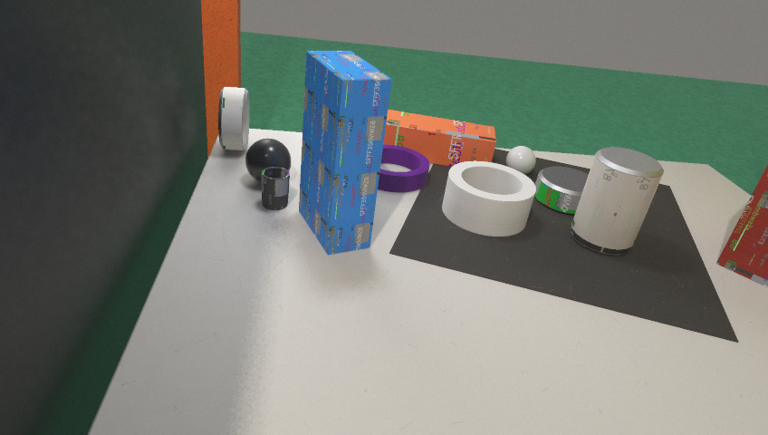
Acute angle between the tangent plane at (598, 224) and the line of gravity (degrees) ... 0
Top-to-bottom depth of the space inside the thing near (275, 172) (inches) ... 1.5
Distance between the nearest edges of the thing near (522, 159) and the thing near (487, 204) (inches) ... 3.0
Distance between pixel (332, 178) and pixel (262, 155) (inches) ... 6.5
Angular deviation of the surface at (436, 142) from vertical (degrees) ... 0
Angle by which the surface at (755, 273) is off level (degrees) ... 90
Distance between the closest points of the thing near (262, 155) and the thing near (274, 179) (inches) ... 0.6
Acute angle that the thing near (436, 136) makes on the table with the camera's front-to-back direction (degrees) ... 86
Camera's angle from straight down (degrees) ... 60
